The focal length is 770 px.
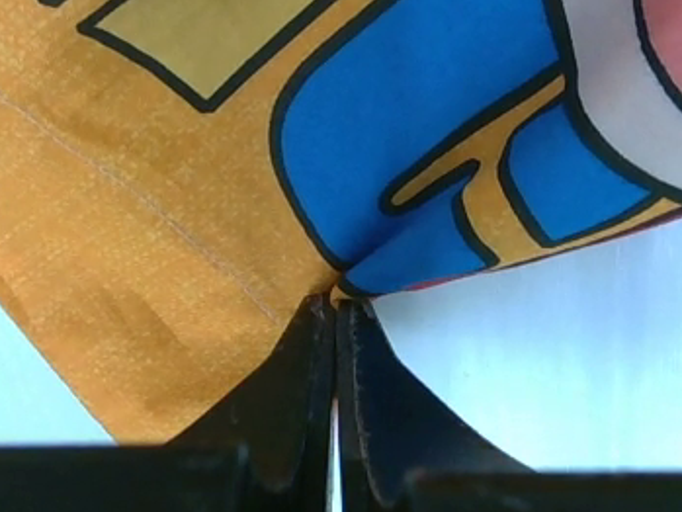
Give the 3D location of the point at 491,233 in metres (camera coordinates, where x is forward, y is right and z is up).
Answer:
(0.130, 0.025, 0.004)

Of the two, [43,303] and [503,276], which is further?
[43,303]

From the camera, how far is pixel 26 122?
13.6 cm

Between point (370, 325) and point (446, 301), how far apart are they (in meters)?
0.02

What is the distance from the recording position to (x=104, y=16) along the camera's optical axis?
12.4cm

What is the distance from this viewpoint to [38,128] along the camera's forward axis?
0.14 meters

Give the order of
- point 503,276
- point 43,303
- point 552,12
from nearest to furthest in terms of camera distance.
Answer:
point 552,12
point 503,276
point 43,303

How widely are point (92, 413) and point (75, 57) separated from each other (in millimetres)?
79

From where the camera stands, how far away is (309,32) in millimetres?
120

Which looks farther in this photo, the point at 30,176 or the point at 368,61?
the point at 30,176

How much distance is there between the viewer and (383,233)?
13.5 centimetres

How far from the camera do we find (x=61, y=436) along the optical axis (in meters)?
0.18

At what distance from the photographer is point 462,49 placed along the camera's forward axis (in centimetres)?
11.7

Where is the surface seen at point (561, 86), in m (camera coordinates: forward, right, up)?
(0.117, 0.034, 0.026)

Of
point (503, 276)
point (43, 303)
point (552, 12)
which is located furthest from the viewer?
point (43, 303)

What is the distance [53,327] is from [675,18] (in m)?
0.13

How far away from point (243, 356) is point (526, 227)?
0.06 m

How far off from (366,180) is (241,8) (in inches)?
1.39

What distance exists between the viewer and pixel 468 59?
11.8 centimetres

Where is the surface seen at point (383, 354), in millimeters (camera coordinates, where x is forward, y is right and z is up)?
(110, 6, -14)

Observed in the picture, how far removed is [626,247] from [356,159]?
1.86 inches

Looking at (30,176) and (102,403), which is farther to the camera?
(102,403)

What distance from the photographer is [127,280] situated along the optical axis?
0.15 metres
